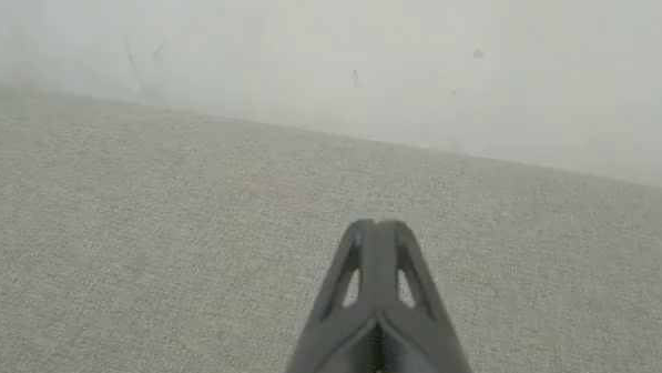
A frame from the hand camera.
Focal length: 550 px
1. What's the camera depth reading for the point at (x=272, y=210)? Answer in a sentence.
The point at (x=272, y=210) has a depth from the camera of 358 mm.
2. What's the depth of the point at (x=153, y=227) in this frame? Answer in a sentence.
The range from the camera to the point at (x=153, y=227) is 339 mm.
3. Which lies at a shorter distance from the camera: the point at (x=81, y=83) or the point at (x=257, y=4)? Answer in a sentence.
Looking at the point at (x=81, y=83) and the point at (x=257, y=4), what sits nearer the lens is the point at (x=257, y=4).
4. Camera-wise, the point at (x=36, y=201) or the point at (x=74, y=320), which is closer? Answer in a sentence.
Looking at the point at (x=36, y=201) and the point at (x=74, y=320), the camera sits closer to the point at (x=74, y=320).
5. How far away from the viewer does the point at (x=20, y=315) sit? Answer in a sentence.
Measured from the camera, the point at (x=20, y=315) is 283 mm away.
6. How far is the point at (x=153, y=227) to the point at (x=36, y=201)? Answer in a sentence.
As the crow flies, the point at (x=153, y=227) to the point at (x=36, y=201) is 83 mm.
